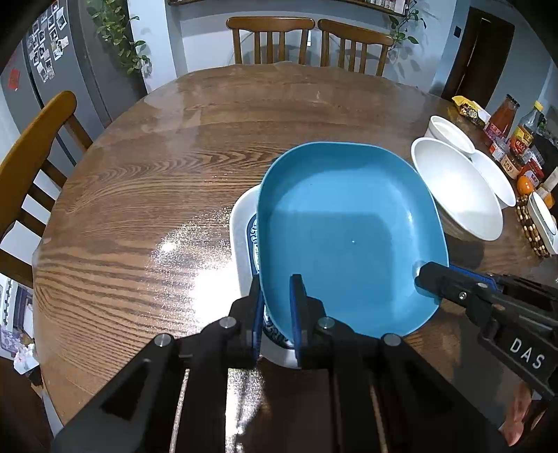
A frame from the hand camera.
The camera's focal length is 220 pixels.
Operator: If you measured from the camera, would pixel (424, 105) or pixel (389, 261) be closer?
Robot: pixel (389, 261)
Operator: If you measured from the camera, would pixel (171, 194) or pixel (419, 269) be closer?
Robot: pixel (419, 269)
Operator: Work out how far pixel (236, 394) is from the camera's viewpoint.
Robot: approximately 0.112 m
